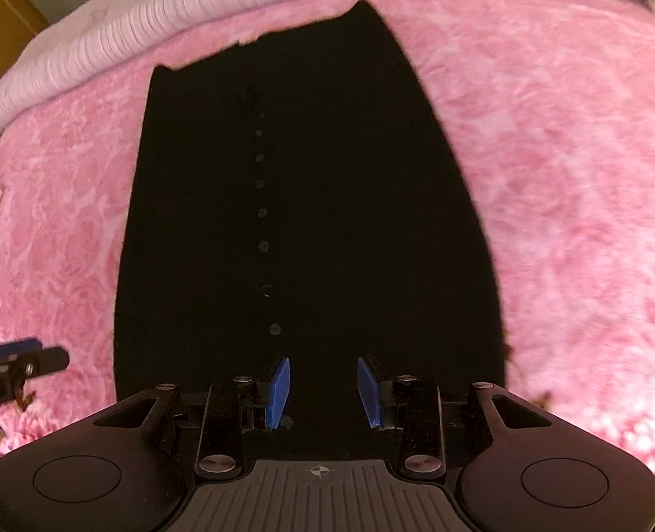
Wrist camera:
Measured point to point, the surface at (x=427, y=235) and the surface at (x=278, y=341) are 16.5 centimetres apart.
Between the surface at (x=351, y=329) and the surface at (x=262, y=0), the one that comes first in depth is the surface at (x=351, y=329).
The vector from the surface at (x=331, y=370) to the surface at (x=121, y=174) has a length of 44.8 centimetres.
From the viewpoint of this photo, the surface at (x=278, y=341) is 29.8 centimetres away.
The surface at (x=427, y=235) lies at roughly 31.1 centimetres from the camera.
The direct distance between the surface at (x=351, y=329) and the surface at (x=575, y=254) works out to 23.9 centimetres.
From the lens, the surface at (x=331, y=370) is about 28.0 centimetres away.
